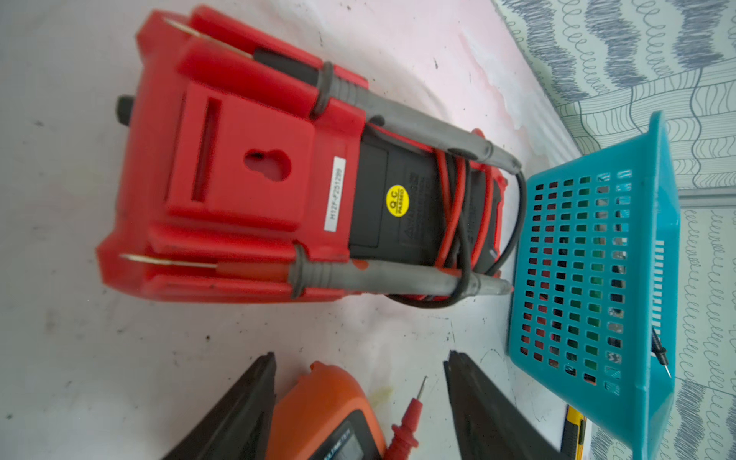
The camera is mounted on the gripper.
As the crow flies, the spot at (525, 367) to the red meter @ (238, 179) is 31 cm.
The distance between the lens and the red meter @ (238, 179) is 7 cm.
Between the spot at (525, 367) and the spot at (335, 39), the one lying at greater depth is the spot at (525, 367).
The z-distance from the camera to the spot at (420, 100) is 19 cm.
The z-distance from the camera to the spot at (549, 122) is 35 cm.
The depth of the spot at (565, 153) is 39 cm.
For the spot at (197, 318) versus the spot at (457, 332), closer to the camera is the spot at (197, 318).
